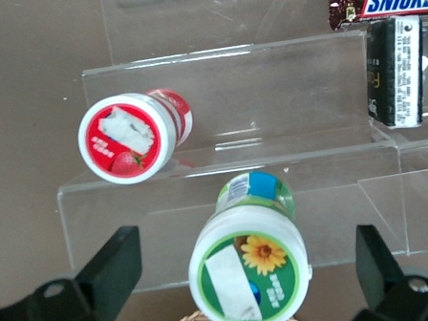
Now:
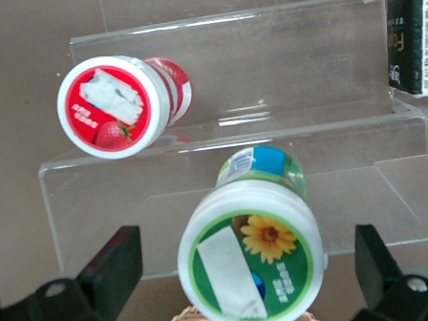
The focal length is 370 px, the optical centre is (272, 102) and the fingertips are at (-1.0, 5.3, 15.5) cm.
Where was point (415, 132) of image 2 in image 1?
[389, 159]
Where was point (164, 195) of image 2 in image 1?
[167, 211]
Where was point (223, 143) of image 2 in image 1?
[221, 169]
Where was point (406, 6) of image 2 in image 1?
[381, 50]
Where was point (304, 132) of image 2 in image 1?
[293, 159]
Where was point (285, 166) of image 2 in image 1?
[276, 190]
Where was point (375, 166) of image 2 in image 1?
[359, 184]
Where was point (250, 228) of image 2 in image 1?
[249, 246]
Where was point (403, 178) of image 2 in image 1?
[380, 197]
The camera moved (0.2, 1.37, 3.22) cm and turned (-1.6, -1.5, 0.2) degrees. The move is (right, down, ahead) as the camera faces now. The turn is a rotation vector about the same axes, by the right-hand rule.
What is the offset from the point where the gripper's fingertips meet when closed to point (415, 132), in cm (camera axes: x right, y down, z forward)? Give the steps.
In image 1: (389, 159)
Lens distortion: small
With the camera's turn undone = (389, 159) rotated by (1.6, 1.5, -0.2) degrees = (399, 148)
Disparity in x = 399 - 415 = -16 px
Pixels from centre = 399 - 272 = 127 px
Depth = (focal length × move right - pixels from centre × move ahead) / disparity = (370 × 0.2 - 127 × 3.22) / (-16) = (74 - 408.94) / (-16) = -334.94 / (-16) = 20.9 cm
Right of the camera = (x - centre x) × depth / focal length = (415 - 272) × 20.9 / 370 = 8.1 cm
Down from the camera = (y - centre y) × depth / focal length = (132 - 102) × 20.9 / 370 = 1.7 cm
Offset = (right, down, depth) - fingertips = (8.1, 1.7, 20.9) - (-1.0, 5.3, 15.5) = (9.1, -3.6, 5.4) cm
Would closing now pinch that exact spot? no
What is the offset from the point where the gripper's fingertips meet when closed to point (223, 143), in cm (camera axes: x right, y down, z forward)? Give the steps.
In image 1: (221, 169)
Lens distortion: small
With the camera's turn undone = (221, 169) rotated by (1.6, 1.5, -0.2) degrees = (231, 158)
Disparity in y = 158 - 143 = 15 px
Pixels from centre = 158 - 102 = 56 px
Depth = (focal length × move down - pixels from centre × move ahead) / disparity = (370 × 1.37 - 56 × 3.22) / 15 = (506.9 - 180.32) / 15 = 326.58 / 15 = 21.8 cm
Right of the camera = (x - centre x) × depth / focal length = (223 - 272) × 21.8 / 370 = -2.9 cm
Down from the camera = (y - centre y) × depth / focal length = (143 - 102) × 21.8 / 370 = 2.4 cm
Offset = (right, down, depth) - fingertips = (-2.9, 2.4, 21.8) - (-1.0, 5.3, 15.5) = (-1.9, -2.9, 6.3) cm
Would closing now pinch that exact spot? no
